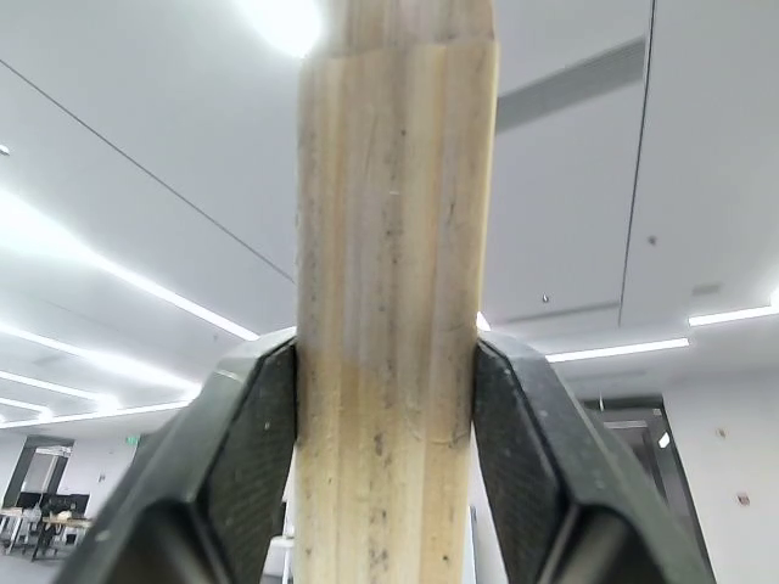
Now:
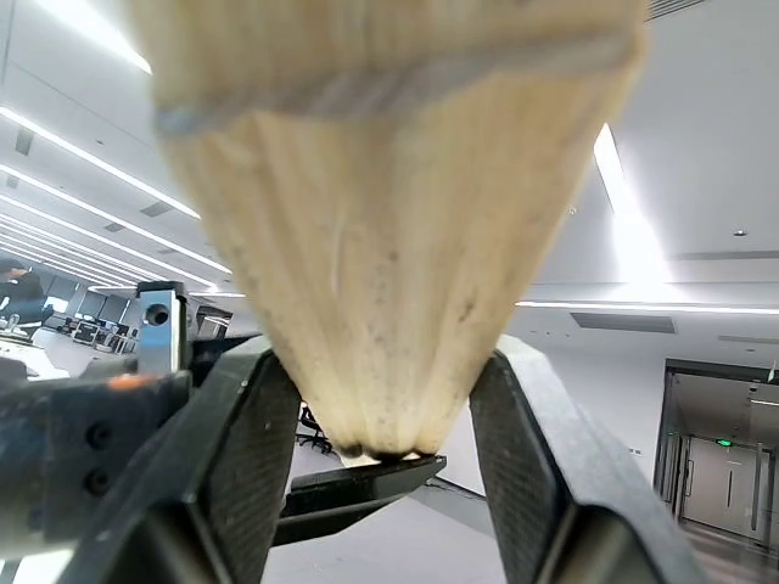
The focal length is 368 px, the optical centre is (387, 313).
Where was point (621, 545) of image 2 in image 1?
on the gripper
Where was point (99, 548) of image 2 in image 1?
on the gripper
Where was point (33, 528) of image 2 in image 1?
out of view
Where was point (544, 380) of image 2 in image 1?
on the gripper
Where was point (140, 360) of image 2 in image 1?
out of view
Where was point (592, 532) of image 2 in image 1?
on the gripper
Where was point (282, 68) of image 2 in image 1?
out of view
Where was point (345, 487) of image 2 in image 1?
out of view
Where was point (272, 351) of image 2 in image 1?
on the gripper
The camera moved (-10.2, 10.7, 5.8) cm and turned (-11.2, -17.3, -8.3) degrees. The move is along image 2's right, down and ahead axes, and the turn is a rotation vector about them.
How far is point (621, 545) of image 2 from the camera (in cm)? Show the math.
Match in image 1: it moves with the camera, so can't triangulate
Estimated depth ≈ 5.3 cm
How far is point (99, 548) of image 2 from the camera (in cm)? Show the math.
Match in image 1: it moves with the camera, so can't triangulate
Estimated depth ≈ 5.0 cm
